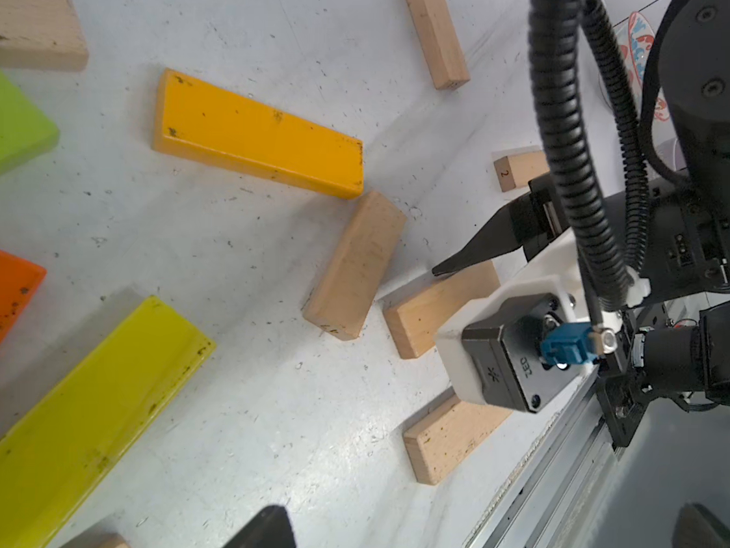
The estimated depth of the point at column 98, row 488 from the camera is 17.9 cm.
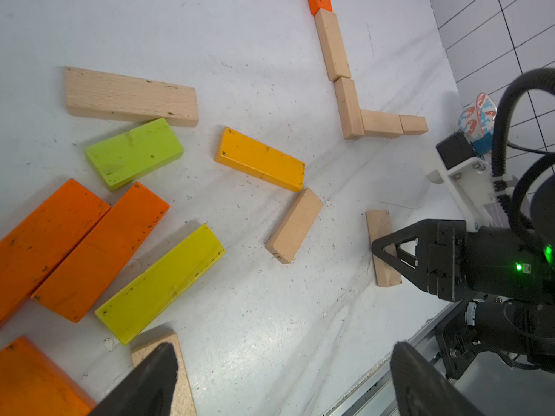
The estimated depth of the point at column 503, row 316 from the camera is 35.0 cm.
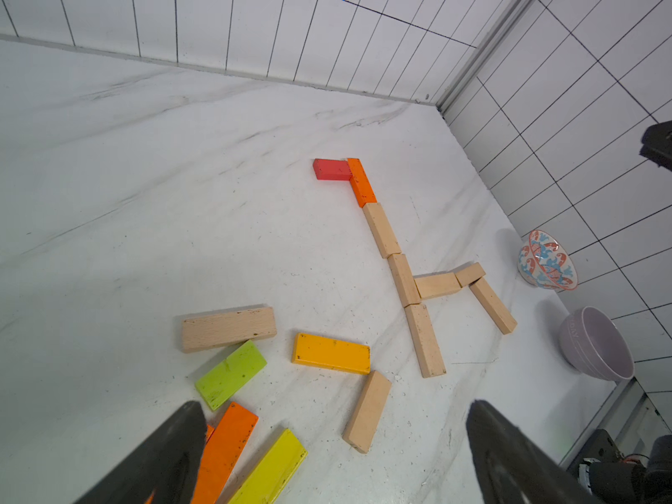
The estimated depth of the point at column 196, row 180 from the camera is 35.3 cm.
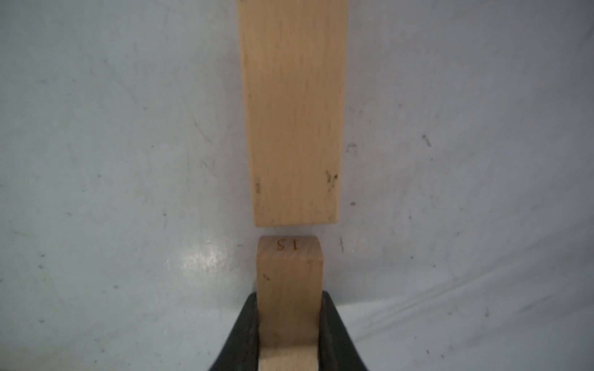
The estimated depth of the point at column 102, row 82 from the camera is 6.9 cm.
